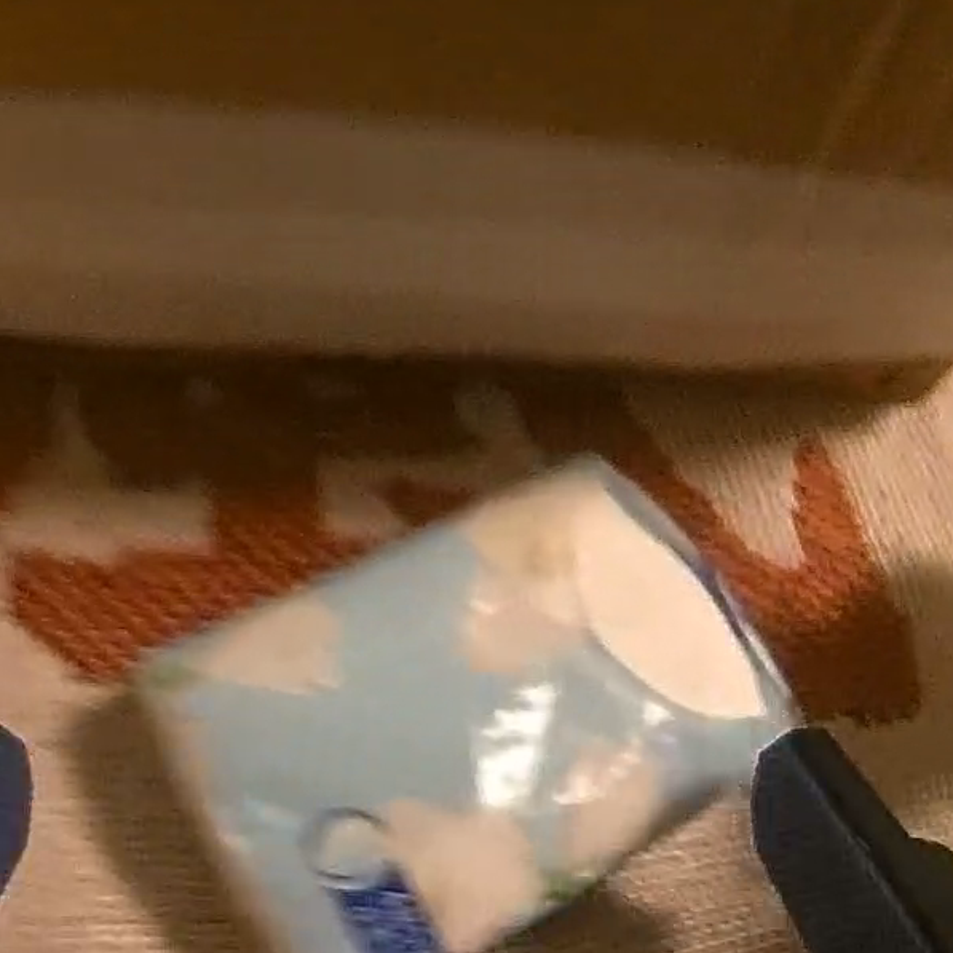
How much jaw opening does the tissue pack at (474, 754) require in cm?
=> roughly 5 centimetres
Checking: how far is the tissue pack at (474, 754) from my camera right now in cm?
=> roughly 11 centimetres
